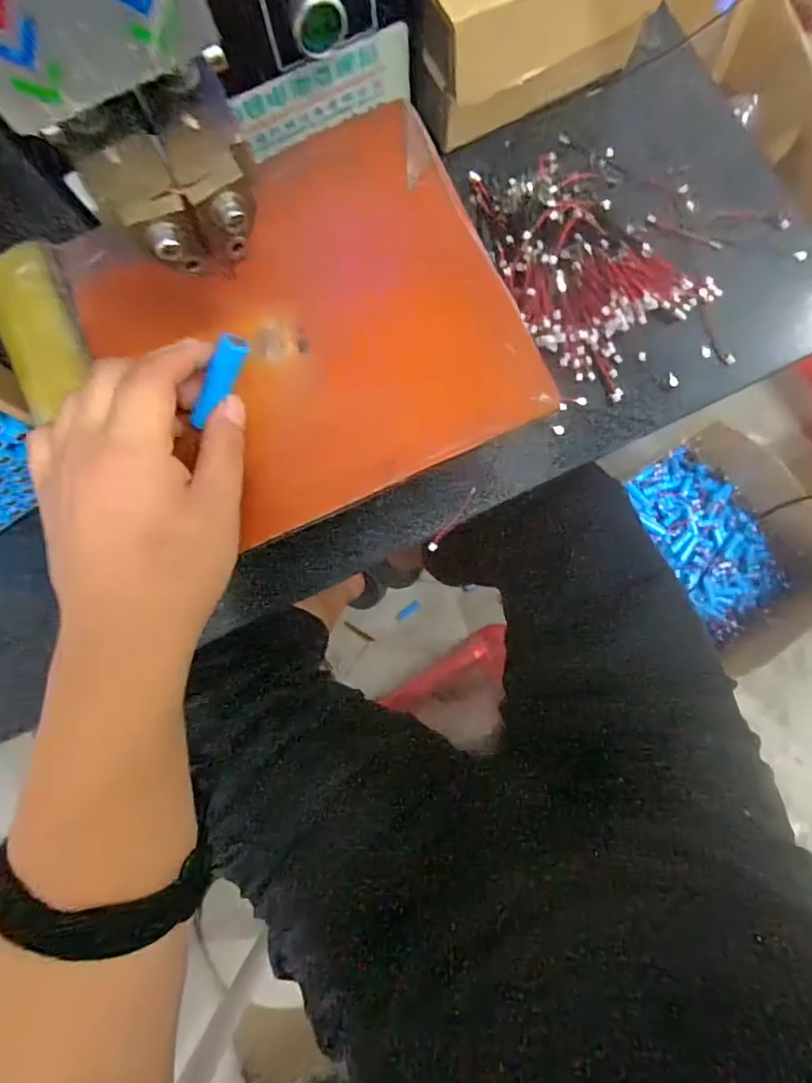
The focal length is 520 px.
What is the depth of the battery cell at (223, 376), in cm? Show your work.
Edge pixels: (237, 336), (197, 431)
Real span ≈ 4.9 cm
Span in pixels = √((237 − 197)² + (431 − 336)²) = 103 px
Distance = focal length × real span ÷ span in pixels = 520 × 4.9 ÷ 103 = 24.7 cm
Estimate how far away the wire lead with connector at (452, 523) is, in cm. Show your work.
Edge pixels: (476, 489), (428, 550)
Real span ≈ 5.7 cm
Span in pixels = √((476 − 428)² + (550 − 489)²) = 78 px
Distance = focal length × real span ÷ span in pixels = 520 × 5.7 ÷ 78 = 38.0 cm
